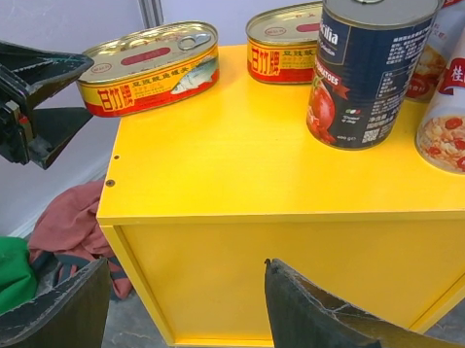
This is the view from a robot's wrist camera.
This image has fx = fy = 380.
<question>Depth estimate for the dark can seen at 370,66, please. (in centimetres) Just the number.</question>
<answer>25.6</answer>
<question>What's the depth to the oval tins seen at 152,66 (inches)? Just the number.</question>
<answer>14.0</answer>
